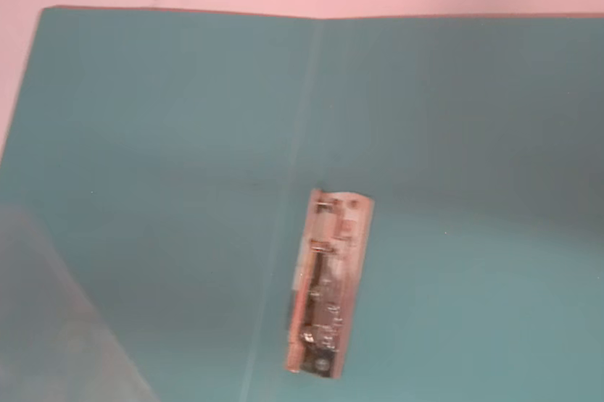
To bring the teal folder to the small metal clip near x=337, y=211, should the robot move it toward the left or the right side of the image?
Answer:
Left.
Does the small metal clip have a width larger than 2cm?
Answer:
Yes.
